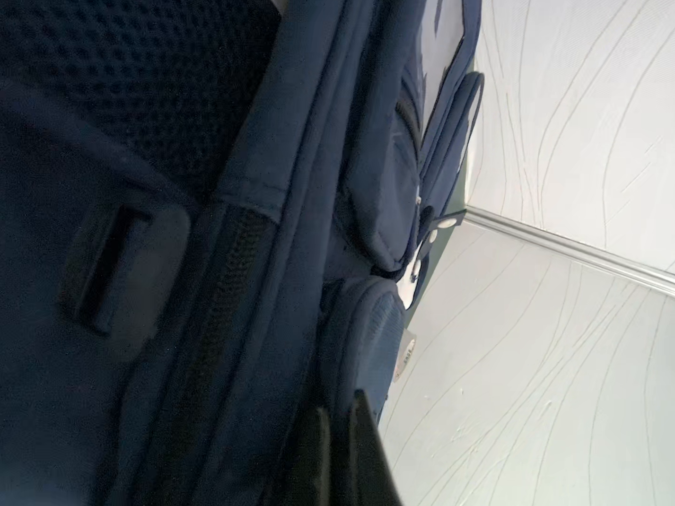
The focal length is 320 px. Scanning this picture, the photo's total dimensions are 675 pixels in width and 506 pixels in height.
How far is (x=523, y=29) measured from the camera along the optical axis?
0.409 meters

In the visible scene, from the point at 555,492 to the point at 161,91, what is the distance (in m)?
0.819

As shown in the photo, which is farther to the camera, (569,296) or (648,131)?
(569,296)

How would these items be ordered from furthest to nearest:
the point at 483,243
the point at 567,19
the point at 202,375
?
the point at 483,243 → the point at 567,19 → the point at 202,375

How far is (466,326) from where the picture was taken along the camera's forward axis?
0.749 meters

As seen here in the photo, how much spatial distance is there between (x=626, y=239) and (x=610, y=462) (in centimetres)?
38.6

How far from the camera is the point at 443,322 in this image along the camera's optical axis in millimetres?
768

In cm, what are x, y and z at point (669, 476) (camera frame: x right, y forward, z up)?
(56.2, 56.4, -35.2)

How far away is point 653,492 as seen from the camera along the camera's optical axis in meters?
0.564

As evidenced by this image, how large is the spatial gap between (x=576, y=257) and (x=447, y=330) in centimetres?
32.2

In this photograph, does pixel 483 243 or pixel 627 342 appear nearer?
pixel 627 342

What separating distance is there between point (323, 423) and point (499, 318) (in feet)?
2.486

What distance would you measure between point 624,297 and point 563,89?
0.463 metres

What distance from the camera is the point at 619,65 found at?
1.296ft

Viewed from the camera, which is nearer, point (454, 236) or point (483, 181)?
point (483, 181)

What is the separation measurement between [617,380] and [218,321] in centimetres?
81.8

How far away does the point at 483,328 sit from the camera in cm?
73.8

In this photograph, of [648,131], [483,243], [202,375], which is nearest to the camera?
[202,375]

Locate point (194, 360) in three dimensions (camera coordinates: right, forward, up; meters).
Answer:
(-0.038, 0.084, -0.026)

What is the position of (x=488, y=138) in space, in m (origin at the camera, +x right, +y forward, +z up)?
(0.293, 0.613, 0.209)

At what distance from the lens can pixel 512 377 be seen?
687 mm

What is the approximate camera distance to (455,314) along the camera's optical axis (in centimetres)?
76.8

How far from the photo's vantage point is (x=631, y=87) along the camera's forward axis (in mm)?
409
